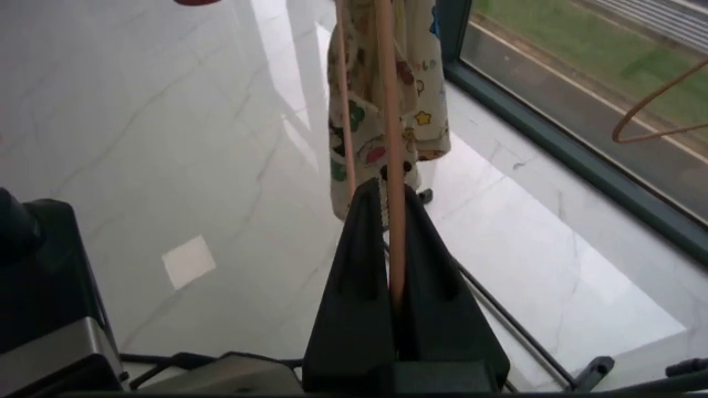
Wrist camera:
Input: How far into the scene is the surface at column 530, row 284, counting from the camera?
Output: It's about 115.2 cm away.
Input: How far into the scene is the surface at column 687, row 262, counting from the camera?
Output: It's about 115.6 cm away.
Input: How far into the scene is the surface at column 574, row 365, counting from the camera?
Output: It's about 101.3 cm away.
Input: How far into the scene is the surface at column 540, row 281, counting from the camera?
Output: It's about 115.5 cm away.
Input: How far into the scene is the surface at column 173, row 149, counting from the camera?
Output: It's about 155.7 cm away.
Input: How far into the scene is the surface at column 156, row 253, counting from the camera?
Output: It's about 126.4 cm away.
